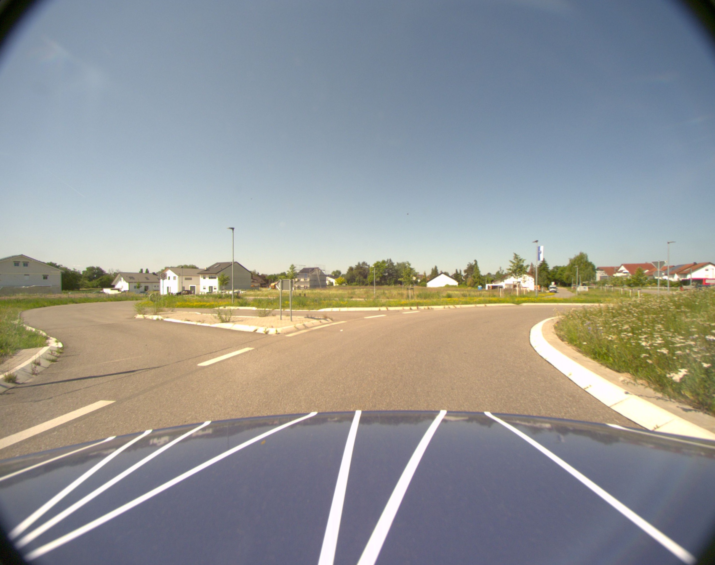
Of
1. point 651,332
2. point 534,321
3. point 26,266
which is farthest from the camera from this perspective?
point 26,266

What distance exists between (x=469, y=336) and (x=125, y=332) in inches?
500

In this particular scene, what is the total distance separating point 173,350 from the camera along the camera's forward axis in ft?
22.3

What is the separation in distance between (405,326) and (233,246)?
57.2 feet

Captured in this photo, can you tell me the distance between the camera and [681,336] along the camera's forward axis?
4581mm

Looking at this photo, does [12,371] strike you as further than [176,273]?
No

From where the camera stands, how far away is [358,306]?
16905mm

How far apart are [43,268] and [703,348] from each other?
9561cm

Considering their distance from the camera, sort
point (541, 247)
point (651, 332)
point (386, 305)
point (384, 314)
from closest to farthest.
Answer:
point (651, 332) < point (384, 314) < point (386, 305) < point (541, 247)

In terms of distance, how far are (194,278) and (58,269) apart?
27336 mm

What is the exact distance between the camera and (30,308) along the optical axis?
72.6 feet

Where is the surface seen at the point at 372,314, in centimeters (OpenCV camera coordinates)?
(80, 173, 1484)

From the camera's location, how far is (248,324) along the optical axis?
10319mm

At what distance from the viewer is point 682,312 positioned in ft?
19.6

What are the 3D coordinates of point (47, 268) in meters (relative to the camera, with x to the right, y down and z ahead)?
(-72.89, -3.97, 58.69)

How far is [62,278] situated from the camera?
199 feet

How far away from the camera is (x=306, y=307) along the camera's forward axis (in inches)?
665

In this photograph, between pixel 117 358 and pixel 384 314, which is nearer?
pixel 117 358

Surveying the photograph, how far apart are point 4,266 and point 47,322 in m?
71.8

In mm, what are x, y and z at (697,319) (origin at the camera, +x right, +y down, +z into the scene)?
(7483, 744, 5555)

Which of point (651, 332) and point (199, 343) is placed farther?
point (199, 343)

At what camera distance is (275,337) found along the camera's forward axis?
8191mm

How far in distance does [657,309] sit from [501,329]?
13.3ft
